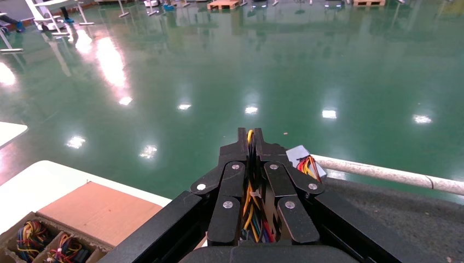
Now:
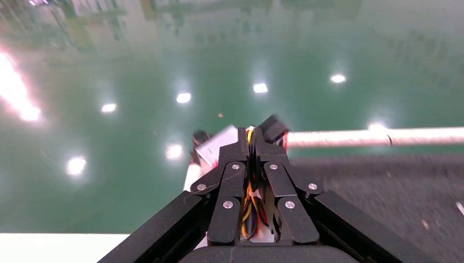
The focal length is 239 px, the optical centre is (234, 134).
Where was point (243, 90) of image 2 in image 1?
[311, 113]
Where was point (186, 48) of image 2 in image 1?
[263, 65]
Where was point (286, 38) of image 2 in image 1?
[366, 68]
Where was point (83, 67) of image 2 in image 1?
[175, 69]
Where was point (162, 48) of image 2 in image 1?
[242, 62]
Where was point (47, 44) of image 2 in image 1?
[151, 46]
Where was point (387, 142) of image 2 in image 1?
[428, 184]
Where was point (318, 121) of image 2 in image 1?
[382, 157]
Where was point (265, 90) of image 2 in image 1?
[334, 117]
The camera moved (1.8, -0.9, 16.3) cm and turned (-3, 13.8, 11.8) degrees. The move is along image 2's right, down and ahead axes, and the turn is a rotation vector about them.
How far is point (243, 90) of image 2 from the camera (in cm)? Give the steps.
Match in image 1: (311, 113)
Lens distortion: small
Corrected for the turn = (311, 113) rotated by (3, -13.8, -11.8) degrees = (245, 93)
Shift in y = 93 − 90 = 3 px, too small to triangulate
Depth ≈ 217.2 cm
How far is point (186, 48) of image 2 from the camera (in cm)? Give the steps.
Match in image 1: (263, 65)
Lens distortion: small
Corrected for the turn = (263, 65) rotated by (3, -13.8, -11.8) degrees = (189, 52)
Shift in y = 52 − 48 = 4 px, too small to triangulate
Depth ≈ 297.6 cm
